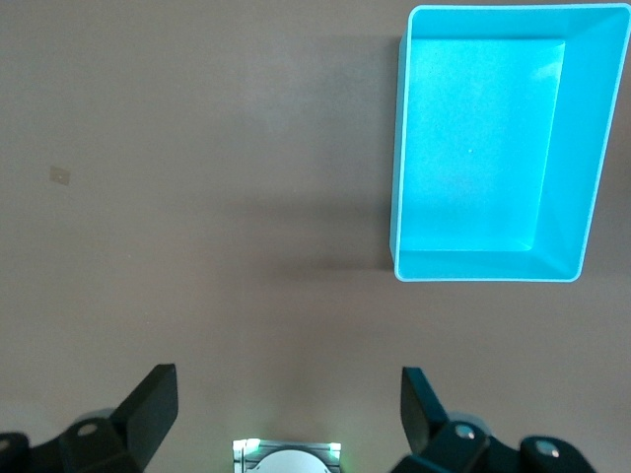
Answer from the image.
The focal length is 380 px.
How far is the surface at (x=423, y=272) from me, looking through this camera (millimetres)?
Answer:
about 495 mm
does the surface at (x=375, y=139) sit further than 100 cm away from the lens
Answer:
no
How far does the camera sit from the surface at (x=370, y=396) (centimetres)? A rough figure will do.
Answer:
about 65 cm
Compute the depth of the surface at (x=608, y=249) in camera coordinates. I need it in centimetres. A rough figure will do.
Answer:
about 58 cm
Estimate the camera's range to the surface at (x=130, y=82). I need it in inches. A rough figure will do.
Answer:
about 21 in
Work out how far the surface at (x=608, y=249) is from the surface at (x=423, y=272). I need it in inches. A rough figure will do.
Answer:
about 13 in
